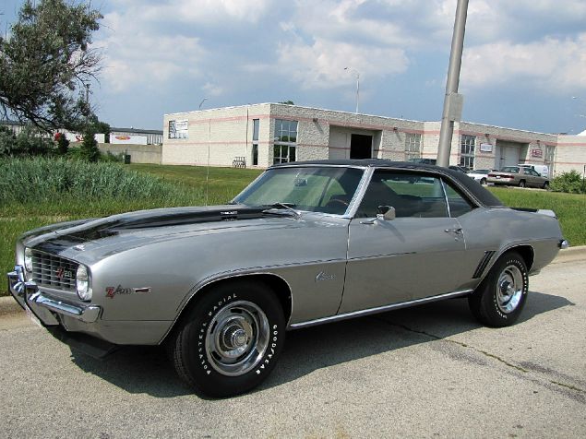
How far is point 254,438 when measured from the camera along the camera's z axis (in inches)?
126

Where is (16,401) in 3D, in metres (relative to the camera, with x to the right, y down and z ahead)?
(-1.74, 1.15, 3.52)

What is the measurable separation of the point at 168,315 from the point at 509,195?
1990 cm

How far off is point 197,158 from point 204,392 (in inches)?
2242

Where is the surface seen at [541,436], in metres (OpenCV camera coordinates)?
(1.49, 1.31, 3.37)

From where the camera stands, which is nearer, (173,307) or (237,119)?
(173,307)

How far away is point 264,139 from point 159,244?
46782 mm

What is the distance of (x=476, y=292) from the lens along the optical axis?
545 centimetres

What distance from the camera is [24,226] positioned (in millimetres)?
8317

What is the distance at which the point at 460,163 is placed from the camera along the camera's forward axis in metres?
58.5

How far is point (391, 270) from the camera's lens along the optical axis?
14.7 feet

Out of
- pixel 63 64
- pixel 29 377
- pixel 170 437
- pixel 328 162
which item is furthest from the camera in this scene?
pixel 63 64

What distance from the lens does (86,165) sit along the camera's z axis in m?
12.9

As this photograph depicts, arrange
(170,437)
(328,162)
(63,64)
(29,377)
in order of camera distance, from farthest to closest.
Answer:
1. (63,64)
2. (328,162)
3. (29,377)
4. (170,437)

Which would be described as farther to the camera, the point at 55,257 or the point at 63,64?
the point at 63,64

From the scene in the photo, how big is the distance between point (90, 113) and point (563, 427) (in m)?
16.4

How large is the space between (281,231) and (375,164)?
1.29m

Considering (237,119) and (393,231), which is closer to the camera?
(393,231)

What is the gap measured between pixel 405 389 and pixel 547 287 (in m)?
4.55

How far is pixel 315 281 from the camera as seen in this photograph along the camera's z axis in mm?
3985

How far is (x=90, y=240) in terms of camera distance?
11.9ft

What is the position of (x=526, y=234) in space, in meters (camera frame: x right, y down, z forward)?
(2.38, 0.16, 5.72)

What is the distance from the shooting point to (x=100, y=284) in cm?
317
